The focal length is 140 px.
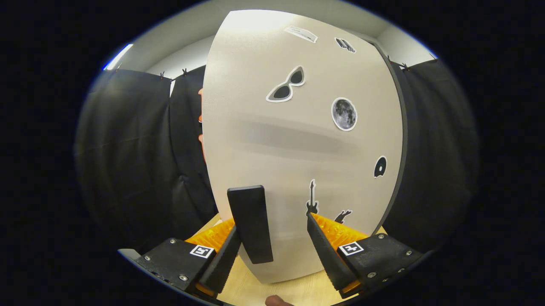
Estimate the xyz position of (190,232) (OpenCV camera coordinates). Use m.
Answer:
(-0.651, 0.642, 0.764)

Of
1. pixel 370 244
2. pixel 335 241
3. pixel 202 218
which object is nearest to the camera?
pixel 370 244

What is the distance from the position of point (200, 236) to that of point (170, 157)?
980mm

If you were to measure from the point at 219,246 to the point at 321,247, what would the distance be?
0.274ft

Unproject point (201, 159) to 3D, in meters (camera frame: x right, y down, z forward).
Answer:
(-0.485, 0.004, 0.816)

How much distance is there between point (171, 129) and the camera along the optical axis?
803mm

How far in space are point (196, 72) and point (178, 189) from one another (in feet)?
3.443

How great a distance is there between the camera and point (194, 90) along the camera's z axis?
0.770 metres

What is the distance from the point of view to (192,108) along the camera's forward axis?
0.784 meters

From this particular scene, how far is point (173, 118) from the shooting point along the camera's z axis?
79.9 cm

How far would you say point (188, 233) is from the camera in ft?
2.467

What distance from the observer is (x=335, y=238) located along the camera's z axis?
8.8 centimetres

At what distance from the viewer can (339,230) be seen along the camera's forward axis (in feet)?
0.327

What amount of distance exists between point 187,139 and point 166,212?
2.034 ft

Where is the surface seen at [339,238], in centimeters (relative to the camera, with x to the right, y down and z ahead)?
(5.1, 7.4, 8.6)

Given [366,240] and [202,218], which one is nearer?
[366,240]

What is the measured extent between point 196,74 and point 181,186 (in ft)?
3.252

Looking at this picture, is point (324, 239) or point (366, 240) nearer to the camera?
point (366, 240)

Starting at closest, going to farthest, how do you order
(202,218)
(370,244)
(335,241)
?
(370,244) → (335,241) → (202,218)

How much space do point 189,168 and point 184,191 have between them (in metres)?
0.199

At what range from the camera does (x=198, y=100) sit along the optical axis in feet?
2.529

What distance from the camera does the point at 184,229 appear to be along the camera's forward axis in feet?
2.417
